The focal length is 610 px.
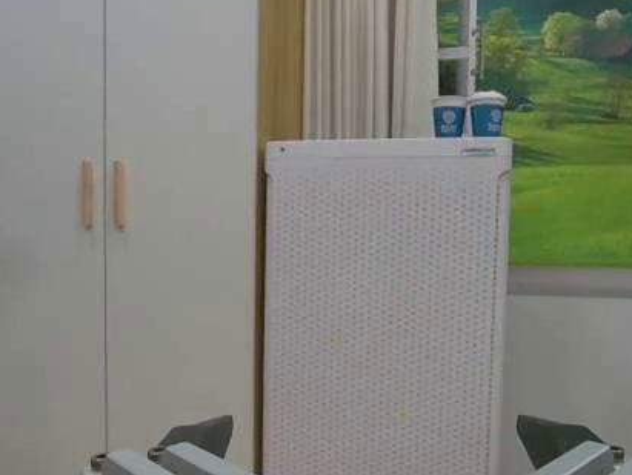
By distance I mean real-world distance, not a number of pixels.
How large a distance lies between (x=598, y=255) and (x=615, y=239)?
64mm

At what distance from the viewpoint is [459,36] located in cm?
177.4

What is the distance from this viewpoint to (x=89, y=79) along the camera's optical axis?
152.5 cm

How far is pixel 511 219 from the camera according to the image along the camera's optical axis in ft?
5.65

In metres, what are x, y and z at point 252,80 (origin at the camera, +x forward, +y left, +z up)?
(1.419, 0.142, 0.353)

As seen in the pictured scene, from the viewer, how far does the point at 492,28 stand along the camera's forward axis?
5.737ft

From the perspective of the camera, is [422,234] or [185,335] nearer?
[422,234]

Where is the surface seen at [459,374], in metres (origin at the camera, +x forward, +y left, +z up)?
(1.286, -0.310, -0.298)

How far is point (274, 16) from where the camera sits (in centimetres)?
153.1

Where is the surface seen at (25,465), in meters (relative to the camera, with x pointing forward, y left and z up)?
(1.567, 0.760, -0.595)

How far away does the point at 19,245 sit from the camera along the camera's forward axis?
1572 mm

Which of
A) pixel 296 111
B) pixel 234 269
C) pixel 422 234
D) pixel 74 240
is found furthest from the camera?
pixel 296 111

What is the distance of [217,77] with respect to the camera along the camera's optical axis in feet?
4.73

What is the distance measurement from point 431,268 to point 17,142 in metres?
1.08

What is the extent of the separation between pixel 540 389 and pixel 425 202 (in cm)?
75.8

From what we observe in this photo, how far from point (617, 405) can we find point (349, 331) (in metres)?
0.86

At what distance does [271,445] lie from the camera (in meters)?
1.41

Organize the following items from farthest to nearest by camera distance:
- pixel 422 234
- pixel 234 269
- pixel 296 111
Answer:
pixel 296 111 > pixel 234 269 > pixel 422 234

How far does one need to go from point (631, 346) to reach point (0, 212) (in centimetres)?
171.8

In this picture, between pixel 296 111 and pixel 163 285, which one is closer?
pixel 163 285

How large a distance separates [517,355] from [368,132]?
0.77 m

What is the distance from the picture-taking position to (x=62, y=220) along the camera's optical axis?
5.057 feet

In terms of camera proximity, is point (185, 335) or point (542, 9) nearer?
point (185, 335)
